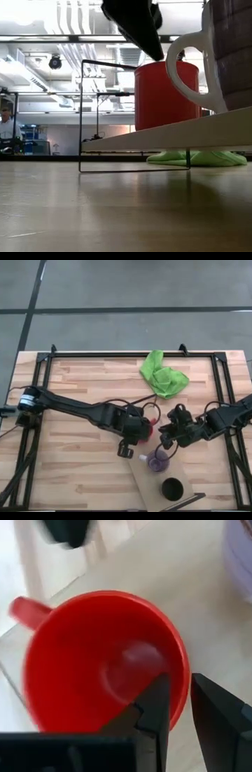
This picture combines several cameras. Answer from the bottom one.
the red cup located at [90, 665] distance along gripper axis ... 5.5 cm
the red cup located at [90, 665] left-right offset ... Left: 5.8 cm
